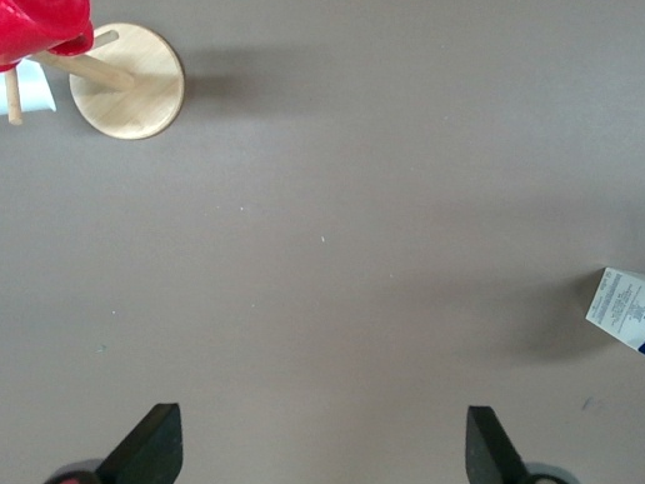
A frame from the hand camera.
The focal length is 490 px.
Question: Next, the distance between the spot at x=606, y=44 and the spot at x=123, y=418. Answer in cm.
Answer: roughly 74.5 cm

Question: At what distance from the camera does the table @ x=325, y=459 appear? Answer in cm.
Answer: roughly 63.2 cm

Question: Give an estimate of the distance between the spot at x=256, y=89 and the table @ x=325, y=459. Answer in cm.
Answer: roughly 47.3 cm

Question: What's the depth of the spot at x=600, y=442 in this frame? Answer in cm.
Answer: roughly 61.0 cm

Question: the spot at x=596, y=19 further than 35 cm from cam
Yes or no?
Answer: yes

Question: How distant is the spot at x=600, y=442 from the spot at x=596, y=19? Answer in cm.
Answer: roughly 52.7 cm

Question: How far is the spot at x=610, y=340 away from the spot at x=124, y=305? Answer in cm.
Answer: roughly 61.2 cm

